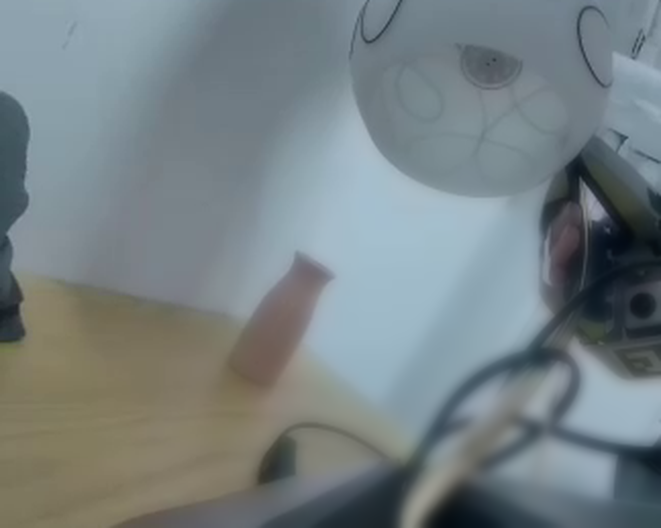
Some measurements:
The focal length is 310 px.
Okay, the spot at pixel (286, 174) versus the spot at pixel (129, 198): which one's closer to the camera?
the spot at pixel (129, 198)
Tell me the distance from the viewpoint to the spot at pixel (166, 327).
0.289 m
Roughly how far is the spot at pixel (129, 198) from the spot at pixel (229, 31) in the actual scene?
0.169 m
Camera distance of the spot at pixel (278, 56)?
0.291 m
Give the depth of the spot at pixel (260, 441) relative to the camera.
0.217 m
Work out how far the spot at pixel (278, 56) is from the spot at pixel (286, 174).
0.133 m
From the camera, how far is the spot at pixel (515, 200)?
1.242 m
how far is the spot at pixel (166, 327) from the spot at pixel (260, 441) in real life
0.147 m
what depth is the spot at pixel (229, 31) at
0.246 m
